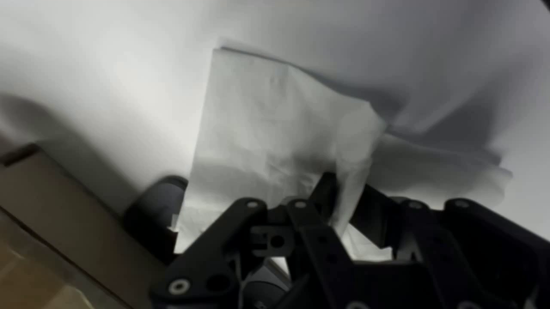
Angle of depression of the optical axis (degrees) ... 66
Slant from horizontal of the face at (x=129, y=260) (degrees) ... 82
